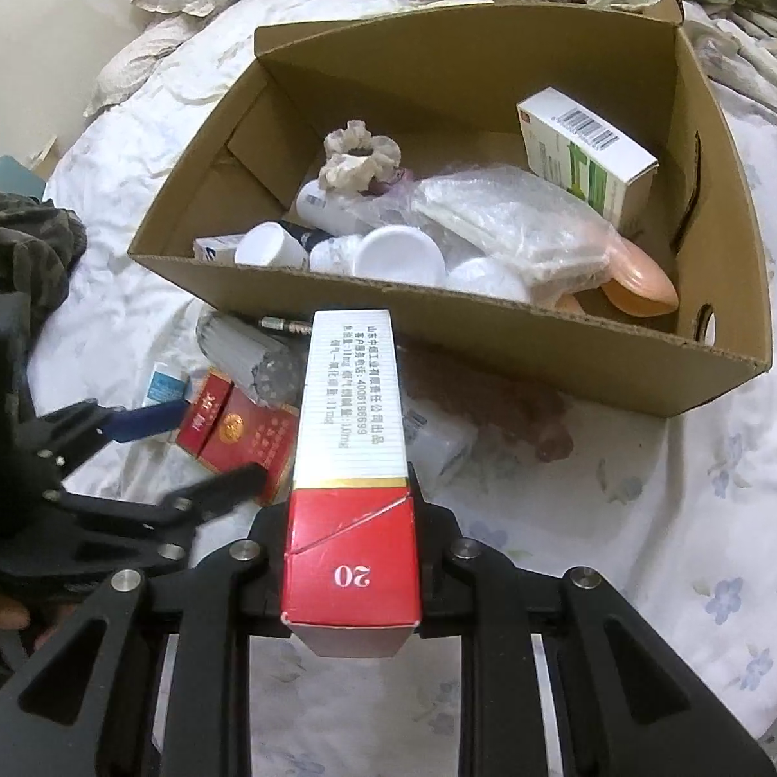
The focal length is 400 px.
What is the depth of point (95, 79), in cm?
91.7
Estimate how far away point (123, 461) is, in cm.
27.2
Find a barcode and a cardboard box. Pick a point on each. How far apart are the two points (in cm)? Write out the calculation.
Barcode: at (577, 123), depth ≈ 14.6 cm
Cardboard box: at (352, 601), depth ≈ 6.2 cm
Gap in the image plane ≈ 19.9 cm
Depth gap = 14.6 - 6.2 = 8.4 cm
Distance = √(gap in the image plane² + depth gap²) = √(19.9² + 8.4²) = 21.6 cm
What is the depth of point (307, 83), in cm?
23.7
